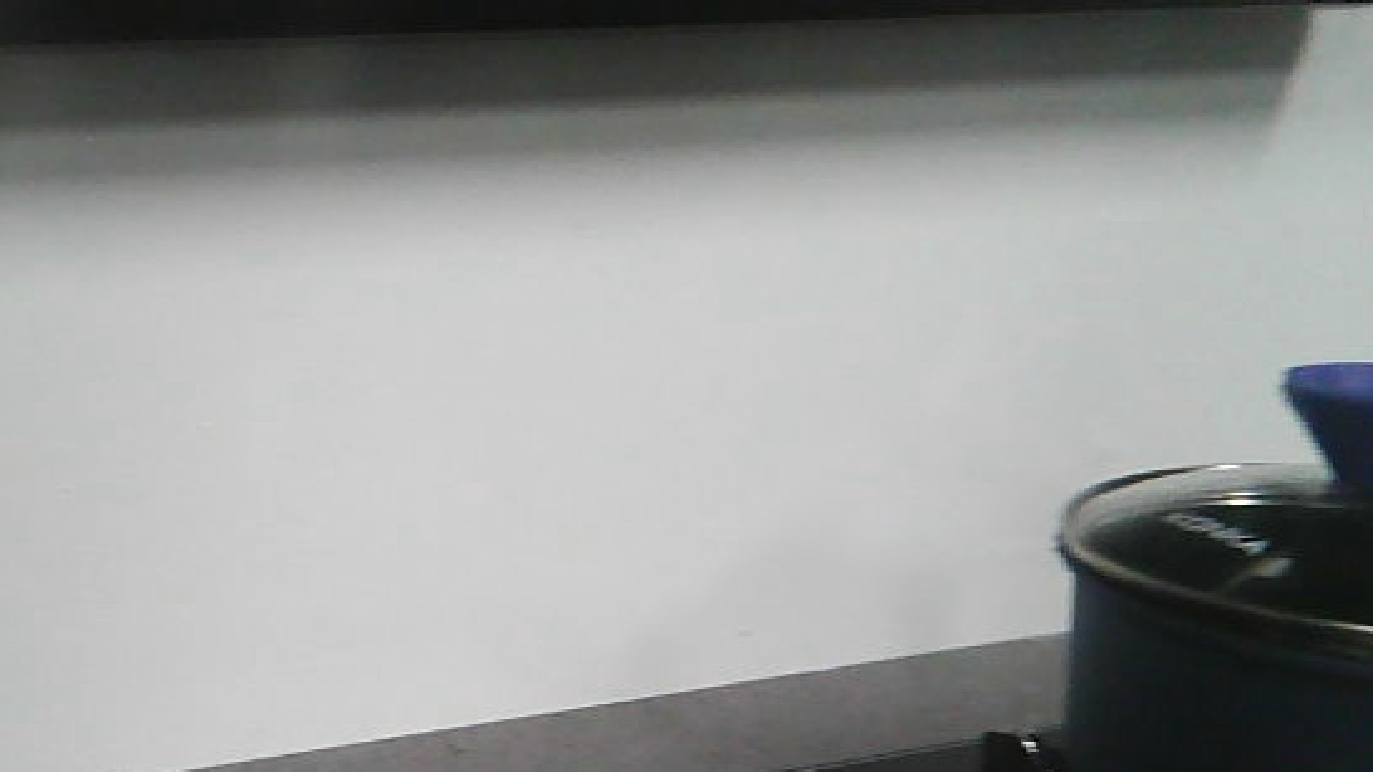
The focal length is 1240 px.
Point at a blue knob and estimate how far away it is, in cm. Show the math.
Location: (1349, 403)
Endpoints: (1344, 363), (1344, 484)
Span in pixels = 484 - 363 = 121 px
Actual span ≈ 3.5 cm
Depth = focal length · actual span / span in pixels = 1240 · 3.5 / 121 = 35.9 cm
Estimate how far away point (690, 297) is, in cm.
55.1
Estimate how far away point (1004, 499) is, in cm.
62.6
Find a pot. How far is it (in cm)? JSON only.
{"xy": [1238, 639], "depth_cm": 30.5}
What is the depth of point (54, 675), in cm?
52.7
